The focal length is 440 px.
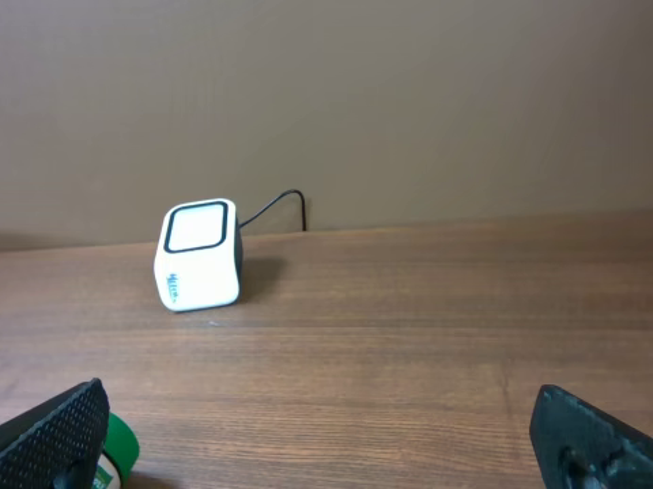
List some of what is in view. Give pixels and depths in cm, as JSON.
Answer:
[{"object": "scanner", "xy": [200, 256], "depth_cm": 47.2}]

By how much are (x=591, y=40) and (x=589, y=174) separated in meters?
0.159

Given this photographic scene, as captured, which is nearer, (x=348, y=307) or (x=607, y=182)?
(x=348, y=307)

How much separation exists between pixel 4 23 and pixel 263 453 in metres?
0.628

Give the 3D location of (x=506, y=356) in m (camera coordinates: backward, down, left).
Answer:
(-0.362, 0.092, -0.147)

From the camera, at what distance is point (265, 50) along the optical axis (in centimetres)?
53.6

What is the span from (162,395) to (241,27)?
0.421m

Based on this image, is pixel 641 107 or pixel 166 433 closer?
pixel 166 433

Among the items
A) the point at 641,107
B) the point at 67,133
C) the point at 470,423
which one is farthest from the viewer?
the point at 67,133

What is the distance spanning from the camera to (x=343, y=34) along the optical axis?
51.5cm

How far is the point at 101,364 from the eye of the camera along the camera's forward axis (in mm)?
422

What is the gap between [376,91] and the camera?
541 mm

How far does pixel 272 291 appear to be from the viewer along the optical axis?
1.658ft

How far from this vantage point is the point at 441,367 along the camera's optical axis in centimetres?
36.2

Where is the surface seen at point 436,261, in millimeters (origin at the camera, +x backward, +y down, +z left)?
(-518, 20, -128)

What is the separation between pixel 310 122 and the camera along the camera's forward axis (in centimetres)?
57.1

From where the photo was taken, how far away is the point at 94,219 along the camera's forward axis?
690 millimetres

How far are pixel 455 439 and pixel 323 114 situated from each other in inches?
16.11
